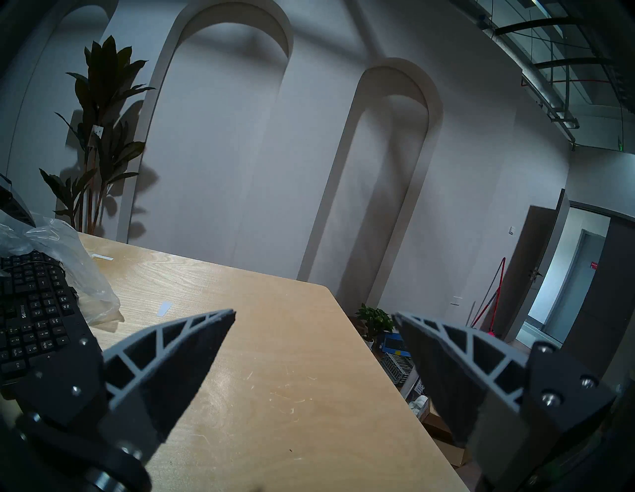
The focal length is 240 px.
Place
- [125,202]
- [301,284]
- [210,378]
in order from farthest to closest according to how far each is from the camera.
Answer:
[125,202]
[301,284]
[210,378]

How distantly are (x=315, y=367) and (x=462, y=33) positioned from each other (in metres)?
2.719

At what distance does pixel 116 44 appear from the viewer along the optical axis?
43.95 inches

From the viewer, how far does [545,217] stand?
261.5 centimetres

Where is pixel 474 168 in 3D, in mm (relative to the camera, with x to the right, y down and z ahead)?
(1442, -689, 2018)

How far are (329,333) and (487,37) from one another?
9.595 feet

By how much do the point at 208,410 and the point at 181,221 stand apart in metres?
1.742

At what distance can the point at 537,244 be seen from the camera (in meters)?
2.678

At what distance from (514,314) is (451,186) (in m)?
2.051

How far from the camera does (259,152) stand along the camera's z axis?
1.722 meters

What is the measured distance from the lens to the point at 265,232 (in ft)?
5.622

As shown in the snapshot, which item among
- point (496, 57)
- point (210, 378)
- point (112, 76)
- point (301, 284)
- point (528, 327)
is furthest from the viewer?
point (528, 327)

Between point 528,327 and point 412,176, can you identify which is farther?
point 528,327

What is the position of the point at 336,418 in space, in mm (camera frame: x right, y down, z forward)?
(27, 214, 277)

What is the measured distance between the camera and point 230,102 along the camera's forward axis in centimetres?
158.1

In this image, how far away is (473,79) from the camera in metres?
1.791

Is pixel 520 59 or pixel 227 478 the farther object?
pixel 520 59

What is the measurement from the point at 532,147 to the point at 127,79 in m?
3.899

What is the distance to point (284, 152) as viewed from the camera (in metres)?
1.597

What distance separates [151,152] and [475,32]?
9.491 ft

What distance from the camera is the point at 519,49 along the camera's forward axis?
1788mm

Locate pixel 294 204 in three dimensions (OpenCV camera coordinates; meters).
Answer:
(-0.137, -0.290, 1.712)

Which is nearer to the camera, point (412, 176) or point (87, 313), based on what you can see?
point (87, 313)
